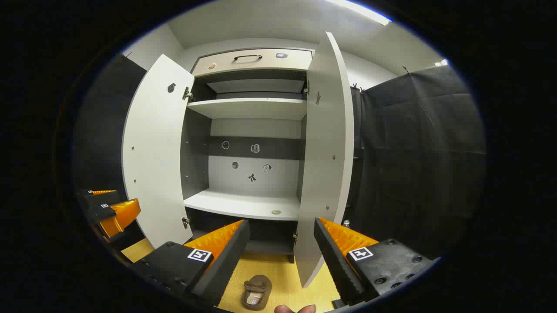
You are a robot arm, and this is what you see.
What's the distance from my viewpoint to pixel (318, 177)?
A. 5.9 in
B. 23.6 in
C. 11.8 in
C
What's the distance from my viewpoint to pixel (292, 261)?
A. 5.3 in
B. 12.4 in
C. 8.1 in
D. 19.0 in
D
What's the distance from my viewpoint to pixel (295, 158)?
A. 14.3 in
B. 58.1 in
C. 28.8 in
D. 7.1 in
C
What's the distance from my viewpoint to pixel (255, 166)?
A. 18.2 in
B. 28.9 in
B
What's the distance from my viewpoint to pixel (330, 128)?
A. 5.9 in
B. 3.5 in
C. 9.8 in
C
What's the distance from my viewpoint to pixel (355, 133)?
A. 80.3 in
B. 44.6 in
B
